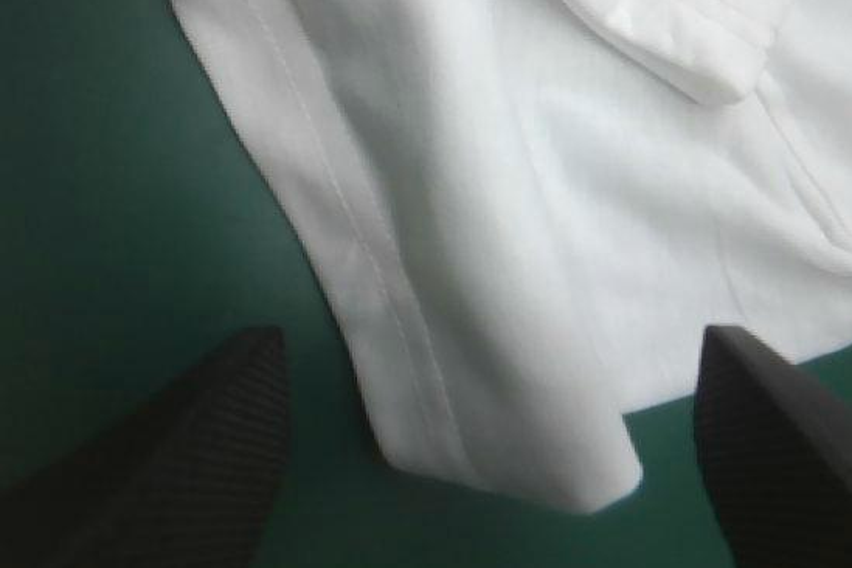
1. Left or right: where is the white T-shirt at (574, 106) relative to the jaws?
Right
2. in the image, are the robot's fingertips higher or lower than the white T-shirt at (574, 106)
Lower
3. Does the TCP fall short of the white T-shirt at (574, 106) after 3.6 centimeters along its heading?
Yes
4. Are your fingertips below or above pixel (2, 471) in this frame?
Above
